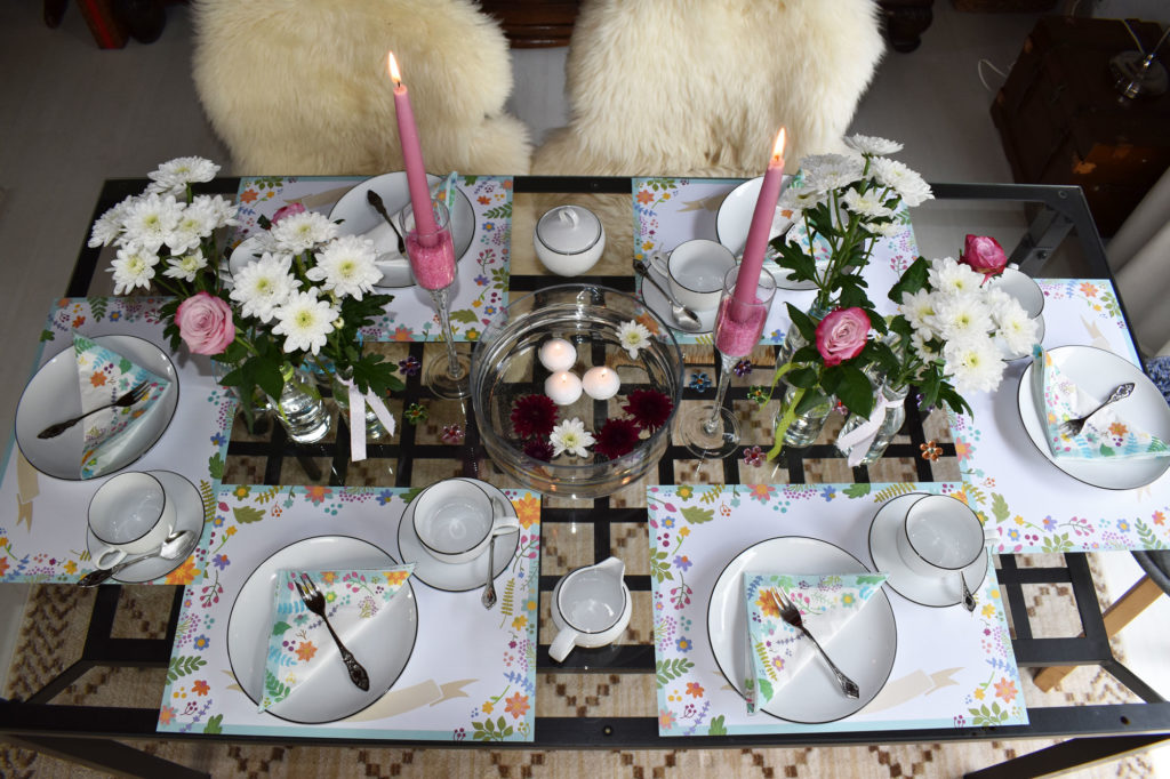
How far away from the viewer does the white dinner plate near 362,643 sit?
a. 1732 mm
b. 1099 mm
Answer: b
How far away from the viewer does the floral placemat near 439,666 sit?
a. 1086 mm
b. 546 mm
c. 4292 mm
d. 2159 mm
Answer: a
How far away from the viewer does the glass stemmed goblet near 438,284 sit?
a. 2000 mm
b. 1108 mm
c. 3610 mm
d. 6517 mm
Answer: b
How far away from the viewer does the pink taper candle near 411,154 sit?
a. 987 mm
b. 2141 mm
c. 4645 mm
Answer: a
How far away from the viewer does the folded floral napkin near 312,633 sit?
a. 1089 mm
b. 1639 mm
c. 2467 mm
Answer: a
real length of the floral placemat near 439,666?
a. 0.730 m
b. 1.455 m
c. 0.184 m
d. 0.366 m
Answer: d
